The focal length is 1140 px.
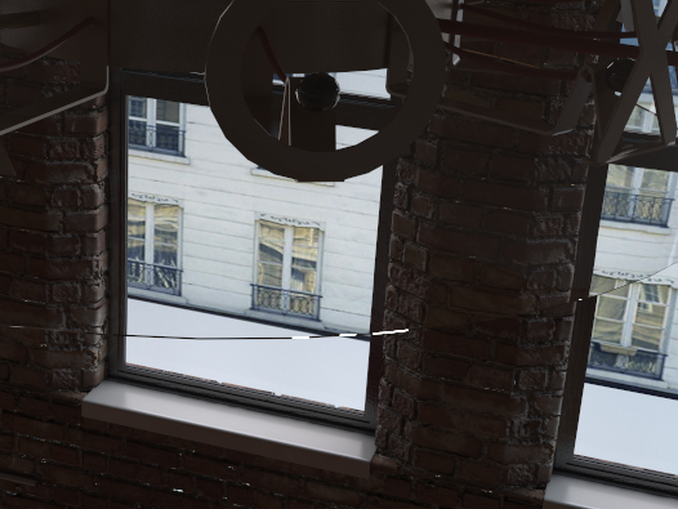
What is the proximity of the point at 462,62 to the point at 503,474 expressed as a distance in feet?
9.82

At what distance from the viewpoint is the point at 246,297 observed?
1.69 ft

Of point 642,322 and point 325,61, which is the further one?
point 642,322

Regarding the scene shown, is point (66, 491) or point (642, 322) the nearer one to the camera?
point (642, 322)

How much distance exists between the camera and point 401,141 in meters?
0.49

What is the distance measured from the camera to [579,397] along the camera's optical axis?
3.37 m

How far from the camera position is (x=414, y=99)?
0.48 m

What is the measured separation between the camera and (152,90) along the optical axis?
463 millimetres

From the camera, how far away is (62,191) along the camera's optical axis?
48 cm

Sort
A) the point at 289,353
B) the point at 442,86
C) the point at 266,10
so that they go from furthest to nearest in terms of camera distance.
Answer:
1. the point at 289,353
2. the point at 442,86
3. the point at 266,10

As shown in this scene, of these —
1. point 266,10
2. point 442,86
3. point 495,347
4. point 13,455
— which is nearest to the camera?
point 266,10

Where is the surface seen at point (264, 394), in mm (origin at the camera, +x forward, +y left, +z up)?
(3678, 237, -447)

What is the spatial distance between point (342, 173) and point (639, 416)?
303cm

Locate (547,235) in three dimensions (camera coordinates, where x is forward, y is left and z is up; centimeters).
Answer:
(55, -10, 1)

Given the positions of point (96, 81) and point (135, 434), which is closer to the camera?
point (96, 81)

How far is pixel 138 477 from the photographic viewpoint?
147 inches

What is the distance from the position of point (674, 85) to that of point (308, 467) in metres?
3.06

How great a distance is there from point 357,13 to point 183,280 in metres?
0.14

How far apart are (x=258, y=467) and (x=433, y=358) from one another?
27.7 inches

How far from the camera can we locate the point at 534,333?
10.5ft

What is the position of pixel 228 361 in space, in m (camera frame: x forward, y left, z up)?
(3.68, 0.35, -0.34)

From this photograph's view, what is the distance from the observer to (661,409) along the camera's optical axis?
3.32 m

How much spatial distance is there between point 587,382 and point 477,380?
0.34m
